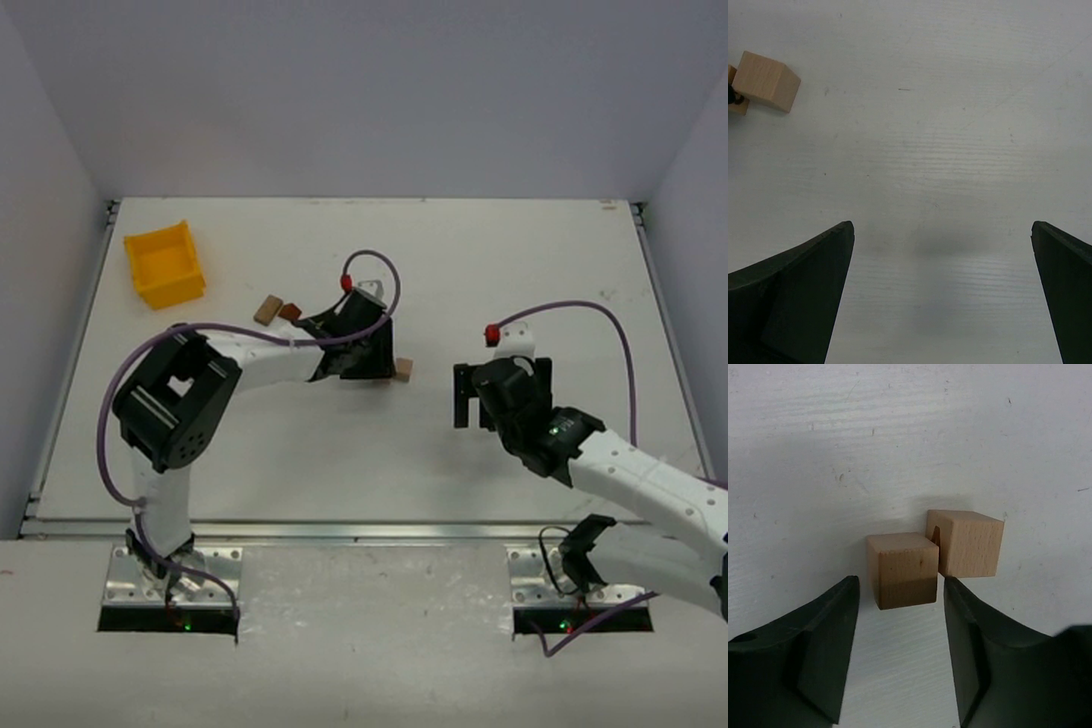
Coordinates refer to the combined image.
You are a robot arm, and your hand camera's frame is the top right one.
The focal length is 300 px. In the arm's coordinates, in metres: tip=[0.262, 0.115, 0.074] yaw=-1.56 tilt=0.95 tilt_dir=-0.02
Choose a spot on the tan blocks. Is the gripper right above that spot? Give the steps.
Tan blocks: at (769, 80)
Where the gripper would land: (941, 217)
Offset right in the picture ≈ -0.124 m
Offset up in the picture ≈ 0.098 m
Picture right, in the arm's axes = (cos(yaw), sin(yaw)) = (cos(-1.56), sin(-1.56)) = (0.011, -1.000)
Picture up, in the arm's axes = (-sin(yaw), cos(yaw)) = (1.000, 0.011)
Move = offset right · picture right + offset up · picture up = -0.124 · (0.011, -1.000) + 0.098 · (1.000, 0.011) = (0.097, 0.125) m
Target = tip + move = (0.262, 0.115) + (0.097, 0.125) = (0.359, 0.240) m
Distance to move = √(0.097² + 0.125²) = 0.158 m
Lined up (within 0.02 m)? 0.158 ≥ 0.02, so no
